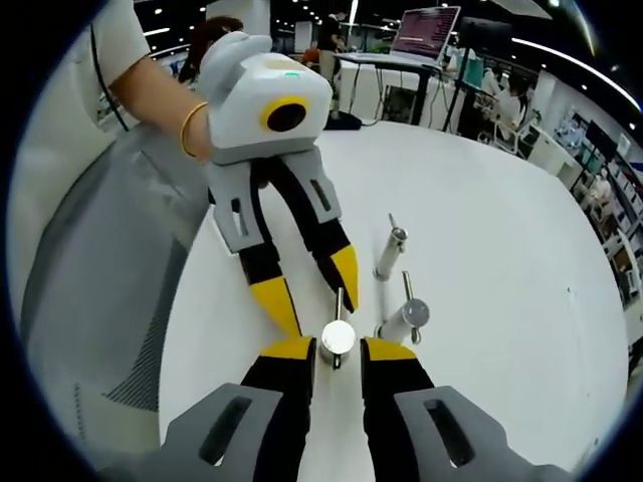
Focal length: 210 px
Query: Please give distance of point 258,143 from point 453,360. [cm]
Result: About 23.5 centimetres apart.
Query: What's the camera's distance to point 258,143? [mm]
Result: I'd estimate 113 millimetres.
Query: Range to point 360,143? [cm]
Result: About 37.2 centimetres from the camera.
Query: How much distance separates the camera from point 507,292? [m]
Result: About 0.193 metres.
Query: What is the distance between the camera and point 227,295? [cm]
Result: It's roughly 18.6 centimetres from the lens.
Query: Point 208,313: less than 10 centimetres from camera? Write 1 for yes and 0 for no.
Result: 0
